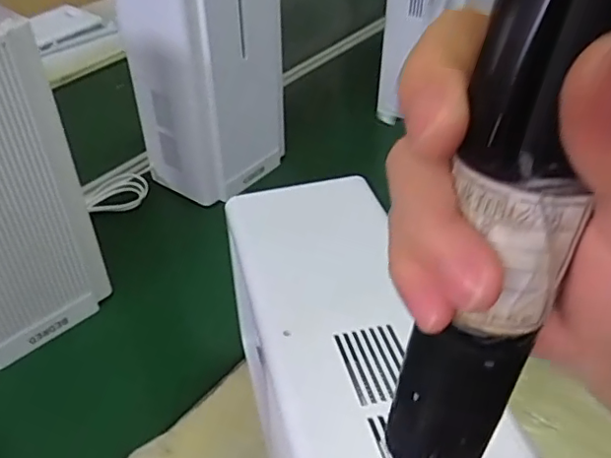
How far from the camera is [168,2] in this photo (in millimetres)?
704

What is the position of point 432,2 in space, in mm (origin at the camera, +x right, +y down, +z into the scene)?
(186, -338, 897)

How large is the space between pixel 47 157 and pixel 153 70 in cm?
24.1

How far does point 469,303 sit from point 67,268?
1.909 ft

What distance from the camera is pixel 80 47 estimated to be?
1.42 meters

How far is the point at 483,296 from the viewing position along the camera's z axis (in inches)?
5.80

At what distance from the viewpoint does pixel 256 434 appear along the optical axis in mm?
565

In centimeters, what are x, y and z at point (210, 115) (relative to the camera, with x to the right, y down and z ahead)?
(-13.5, -15.8, 80.6)

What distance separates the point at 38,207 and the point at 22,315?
0.427 ft

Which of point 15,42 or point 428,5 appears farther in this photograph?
point 428,5

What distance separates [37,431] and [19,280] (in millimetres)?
244

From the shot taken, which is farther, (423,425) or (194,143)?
(194,143)

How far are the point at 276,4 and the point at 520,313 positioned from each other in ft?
2.60

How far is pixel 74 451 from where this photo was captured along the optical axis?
73.2cm

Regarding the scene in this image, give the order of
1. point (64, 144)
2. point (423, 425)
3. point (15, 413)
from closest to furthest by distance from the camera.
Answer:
point (423, 425) < point (64, 144) < point (15, 413)

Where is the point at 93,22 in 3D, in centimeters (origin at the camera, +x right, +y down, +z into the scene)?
(-57.2, -55.4, 152.3)

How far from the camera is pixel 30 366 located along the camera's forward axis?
0.74 metres

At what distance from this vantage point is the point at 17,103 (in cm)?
53.0

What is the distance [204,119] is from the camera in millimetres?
809

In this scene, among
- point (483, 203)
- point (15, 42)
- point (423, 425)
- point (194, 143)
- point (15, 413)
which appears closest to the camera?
point (483, 203)

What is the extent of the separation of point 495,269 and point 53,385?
73.8 centimetres

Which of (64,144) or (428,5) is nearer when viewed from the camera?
(64,144)

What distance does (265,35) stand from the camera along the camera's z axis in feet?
2.87
